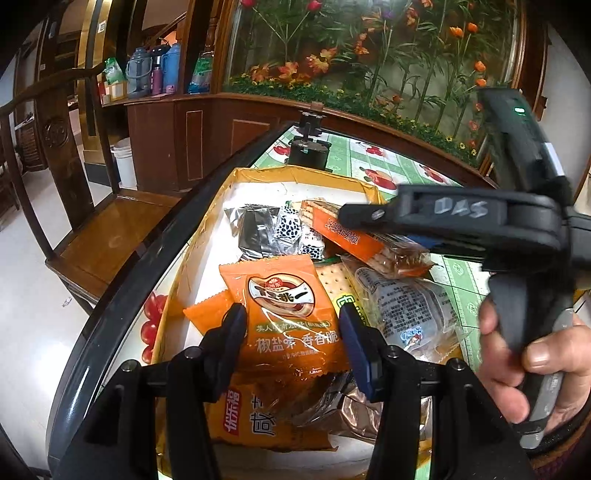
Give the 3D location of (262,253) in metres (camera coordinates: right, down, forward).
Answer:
(-0.025, 0.004, 0.182)

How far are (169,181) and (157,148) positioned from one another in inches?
9.82

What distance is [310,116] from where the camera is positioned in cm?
51.7

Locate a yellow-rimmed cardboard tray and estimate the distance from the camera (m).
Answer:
(177, 283), 0.131 m

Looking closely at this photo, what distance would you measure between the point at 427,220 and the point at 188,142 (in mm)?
1483

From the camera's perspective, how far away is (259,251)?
0.182 metres

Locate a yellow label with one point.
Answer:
(342, 300)

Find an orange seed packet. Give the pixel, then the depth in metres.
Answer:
[284,307], 0.120 metres

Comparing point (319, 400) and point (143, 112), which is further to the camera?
point (143, 112)

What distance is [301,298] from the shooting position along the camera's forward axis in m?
0.125

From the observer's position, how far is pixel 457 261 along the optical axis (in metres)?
0.273

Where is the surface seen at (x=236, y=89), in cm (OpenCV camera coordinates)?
(-34.0, -95.0, 108.1)

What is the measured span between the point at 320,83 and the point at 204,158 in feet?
2.890

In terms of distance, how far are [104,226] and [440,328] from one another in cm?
81.4

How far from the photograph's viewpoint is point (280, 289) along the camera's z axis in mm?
127

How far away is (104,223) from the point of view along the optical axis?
1.757 feet

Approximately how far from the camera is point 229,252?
204mm

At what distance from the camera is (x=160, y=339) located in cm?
10.2

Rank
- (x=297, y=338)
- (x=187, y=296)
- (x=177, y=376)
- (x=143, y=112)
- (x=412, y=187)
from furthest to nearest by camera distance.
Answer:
(x=143, y=112), (x=187, y=296), (x=297, y=338), (x=412, y=187), (x=177, y=376)

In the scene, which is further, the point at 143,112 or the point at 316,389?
the point at 143,112
